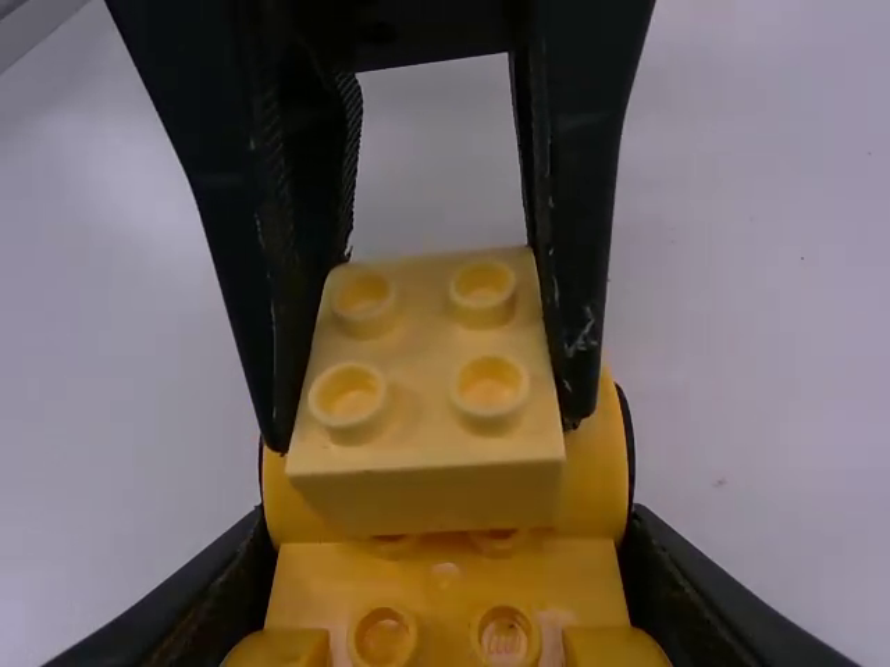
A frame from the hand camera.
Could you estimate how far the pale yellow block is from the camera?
The pale yellow block sits about 0.067 m away.
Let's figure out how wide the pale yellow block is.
I'd put it at 0.031 m.
